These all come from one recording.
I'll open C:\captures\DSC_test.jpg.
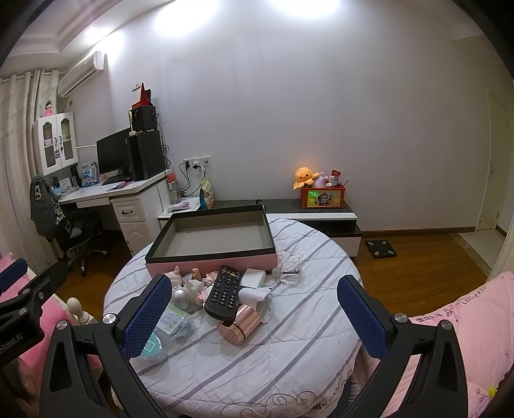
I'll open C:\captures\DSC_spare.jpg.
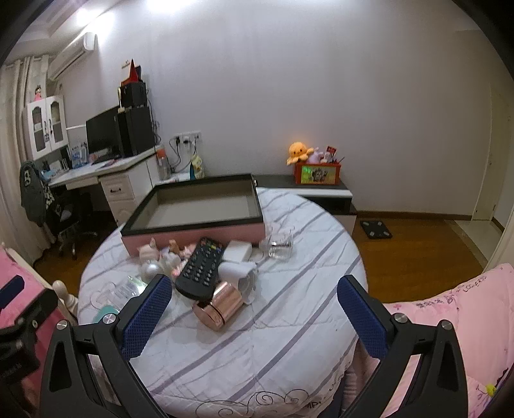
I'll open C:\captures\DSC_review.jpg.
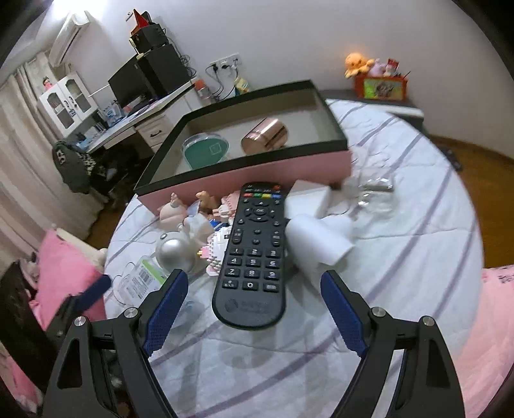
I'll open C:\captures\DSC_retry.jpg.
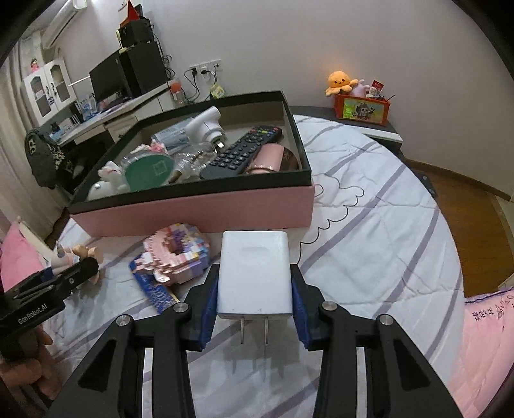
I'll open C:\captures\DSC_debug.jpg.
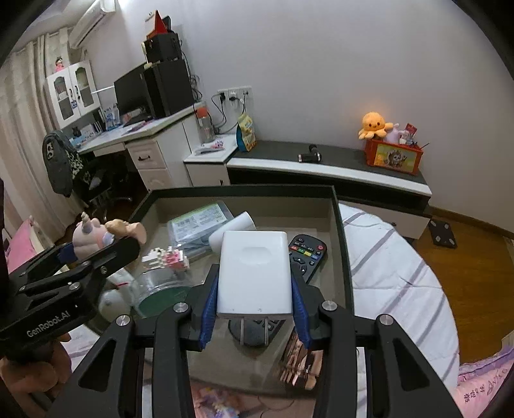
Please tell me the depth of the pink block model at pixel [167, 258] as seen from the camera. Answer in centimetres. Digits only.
21.1
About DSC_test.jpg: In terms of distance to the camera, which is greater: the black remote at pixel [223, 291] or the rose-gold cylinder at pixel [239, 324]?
black remote
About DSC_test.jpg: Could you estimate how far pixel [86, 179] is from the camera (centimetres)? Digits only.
171.0
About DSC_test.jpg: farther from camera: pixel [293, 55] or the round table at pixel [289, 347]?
pixel [293, 55]
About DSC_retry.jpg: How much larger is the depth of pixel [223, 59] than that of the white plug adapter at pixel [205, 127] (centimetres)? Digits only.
74.2
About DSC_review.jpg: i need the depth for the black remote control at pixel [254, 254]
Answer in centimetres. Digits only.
13.6
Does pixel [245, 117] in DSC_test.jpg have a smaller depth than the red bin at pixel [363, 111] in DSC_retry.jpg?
No
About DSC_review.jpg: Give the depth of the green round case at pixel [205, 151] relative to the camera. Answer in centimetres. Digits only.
27.4
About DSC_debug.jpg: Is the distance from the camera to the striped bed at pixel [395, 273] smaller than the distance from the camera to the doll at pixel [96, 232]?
No
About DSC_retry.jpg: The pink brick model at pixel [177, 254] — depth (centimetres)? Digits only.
14.8
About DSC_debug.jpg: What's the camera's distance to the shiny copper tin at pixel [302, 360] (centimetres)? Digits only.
11.8
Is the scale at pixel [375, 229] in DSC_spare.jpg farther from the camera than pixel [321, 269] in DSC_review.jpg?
Yes
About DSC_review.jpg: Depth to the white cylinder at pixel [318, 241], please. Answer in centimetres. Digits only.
12.8
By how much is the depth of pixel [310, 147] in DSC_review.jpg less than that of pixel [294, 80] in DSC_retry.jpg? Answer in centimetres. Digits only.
85.2
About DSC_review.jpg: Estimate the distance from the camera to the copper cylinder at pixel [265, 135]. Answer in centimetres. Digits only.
22.4
